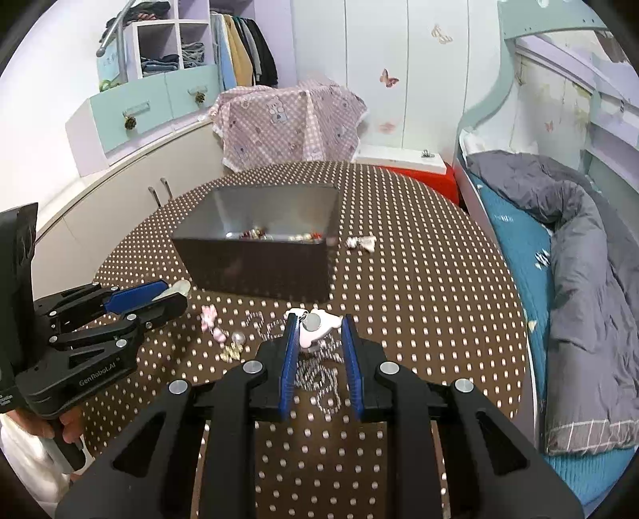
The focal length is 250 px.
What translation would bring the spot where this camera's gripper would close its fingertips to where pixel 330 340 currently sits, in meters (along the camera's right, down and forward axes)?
(0.008, 0.025, 0.054)

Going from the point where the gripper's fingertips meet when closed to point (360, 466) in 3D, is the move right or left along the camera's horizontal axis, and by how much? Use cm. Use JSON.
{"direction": "right", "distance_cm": 2.5}

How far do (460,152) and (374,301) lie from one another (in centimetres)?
153.4

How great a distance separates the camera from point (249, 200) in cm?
25.9

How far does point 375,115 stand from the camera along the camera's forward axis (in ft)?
4.603

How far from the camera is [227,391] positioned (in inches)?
2.53

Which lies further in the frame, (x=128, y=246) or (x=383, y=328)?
(x=128, y=246)

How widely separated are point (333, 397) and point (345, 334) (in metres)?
0.076

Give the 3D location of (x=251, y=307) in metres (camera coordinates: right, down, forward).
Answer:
(-0.060, 0.042, 0.214)

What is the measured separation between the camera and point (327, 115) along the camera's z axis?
0.994 meters

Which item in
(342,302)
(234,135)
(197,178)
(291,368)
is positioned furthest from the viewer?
(234,135)

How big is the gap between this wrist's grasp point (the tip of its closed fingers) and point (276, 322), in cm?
8.2

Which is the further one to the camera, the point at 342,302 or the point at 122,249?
the point at 122,249

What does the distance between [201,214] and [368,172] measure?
29.1 centimetres

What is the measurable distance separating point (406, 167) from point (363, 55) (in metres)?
0.794

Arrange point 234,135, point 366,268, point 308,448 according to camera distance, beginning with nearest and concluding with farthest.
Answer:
1. point 308,448
2. point 366,268
3. point 234,135

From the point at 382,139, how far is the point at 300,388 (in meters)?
1.683

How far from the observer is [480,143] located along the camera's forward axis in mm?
1172

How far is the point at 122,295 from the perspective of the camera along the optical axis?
14.5 centimetres

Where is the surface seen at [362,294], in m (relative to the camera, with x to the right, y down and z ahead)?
(0.039, 0.030, 0.217)

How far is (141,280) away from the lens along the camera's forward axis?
0.807 feet

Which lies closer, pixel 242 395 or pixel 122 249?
pixel 242 395

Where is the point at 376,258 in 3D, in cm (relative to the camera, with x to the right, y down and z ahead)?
(5.9, -0.2, 25.0)

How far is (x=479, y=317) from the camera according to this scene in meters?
0.185

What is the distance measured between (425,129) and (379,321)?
5.311 feet

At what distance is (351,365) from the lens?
0.085 meters

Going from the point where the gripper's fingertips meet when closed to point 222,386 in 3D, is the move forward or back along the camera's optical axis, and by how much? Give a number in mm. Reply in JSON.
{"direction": "back", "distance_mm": 63}
